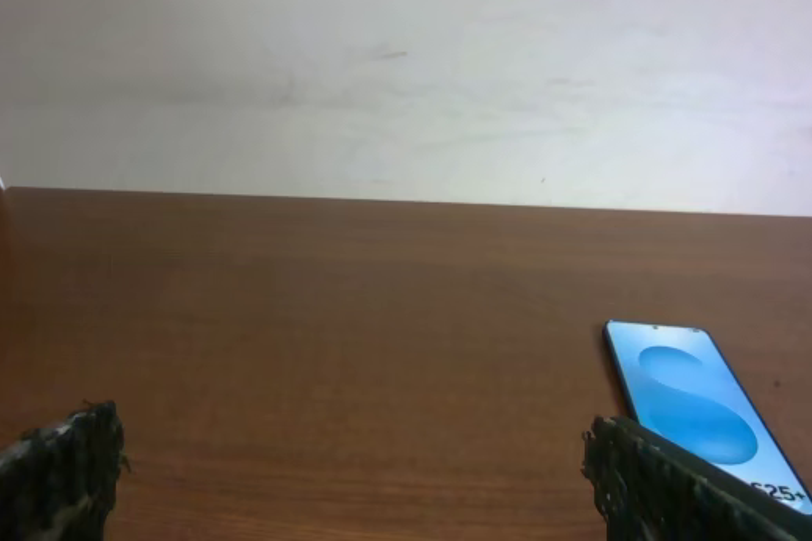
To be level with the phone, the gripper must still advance 17.9cm.
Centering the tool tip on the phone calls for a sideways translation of 20.7cm right.
